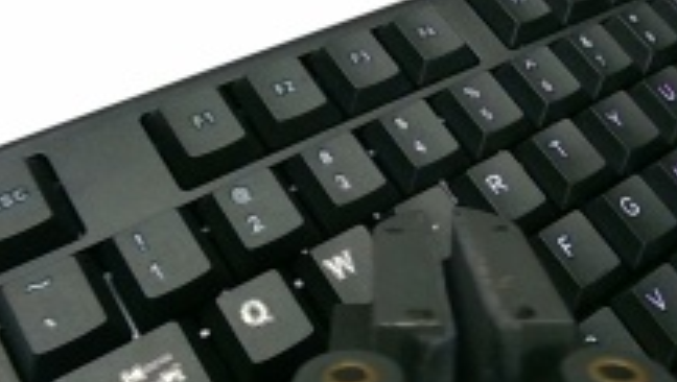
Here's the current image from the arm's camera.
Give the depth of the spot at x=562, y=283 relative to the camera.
13.1 cm.
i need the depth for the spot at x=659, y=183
14.8 cm.
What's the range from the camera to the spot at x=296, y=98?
14.1 cm.
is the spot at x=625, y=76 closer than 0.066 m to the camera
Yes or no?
No.
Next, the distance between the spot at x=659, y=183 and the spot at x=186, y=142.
10.2 cm.
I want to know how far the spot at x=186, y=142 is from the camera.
13.2 cm.
